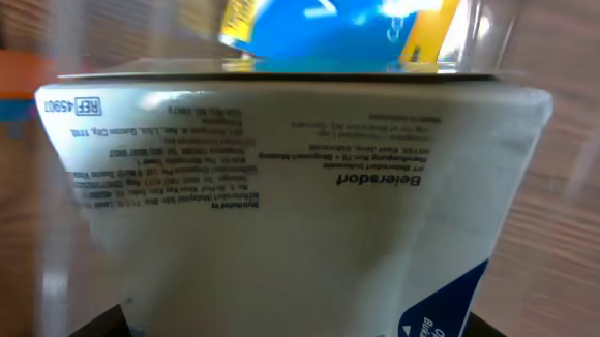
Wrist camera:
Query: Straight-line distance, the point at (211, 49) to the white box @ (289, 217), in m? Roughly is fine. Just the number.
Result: 0.14
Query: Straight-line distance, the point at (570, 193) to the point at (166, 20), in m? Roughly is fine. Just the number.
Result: 0.21
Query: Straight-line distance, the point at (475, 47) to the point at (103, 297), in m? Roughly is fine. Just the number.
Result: 0.26
